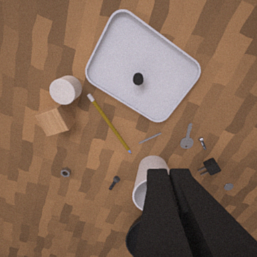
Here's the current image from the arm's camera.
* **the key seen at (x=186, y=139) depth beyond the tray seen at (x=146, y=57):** 62 millimetres
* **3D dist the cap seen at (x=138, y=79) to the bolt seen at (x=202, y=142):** 182 millimetres
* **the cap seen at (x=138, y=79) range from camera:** 283 millimetres
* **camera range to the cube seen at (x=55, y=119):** 302 millimetres
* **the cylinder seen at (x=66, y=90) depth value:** 283 millimetres
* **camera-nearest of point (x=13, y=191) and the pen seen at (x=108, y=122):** The pen seen at (x=108, y=122)
